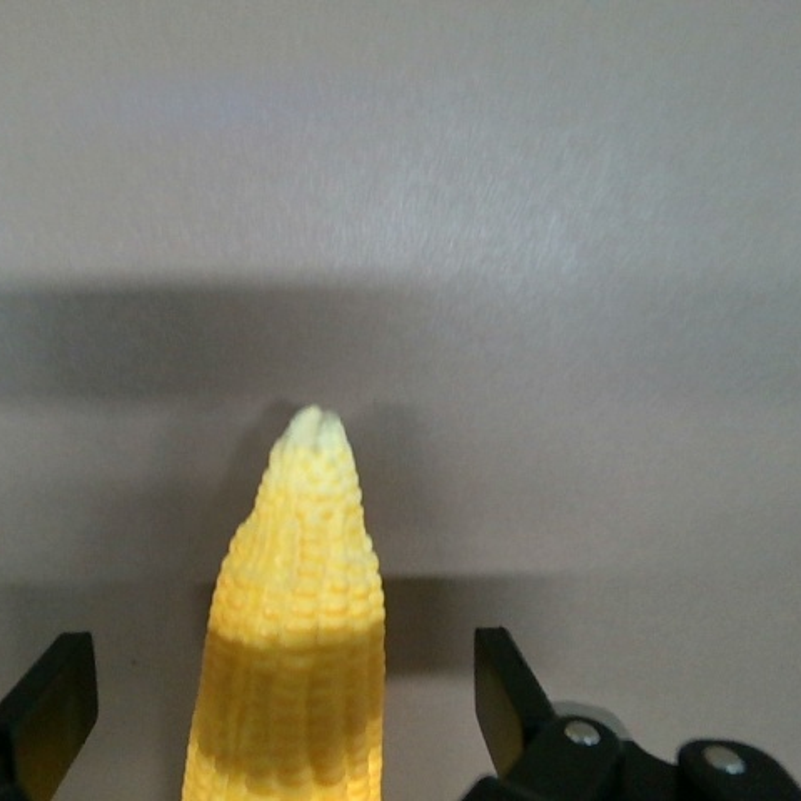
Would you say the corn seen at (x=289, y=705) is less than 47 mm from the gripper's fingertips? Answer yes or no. yes
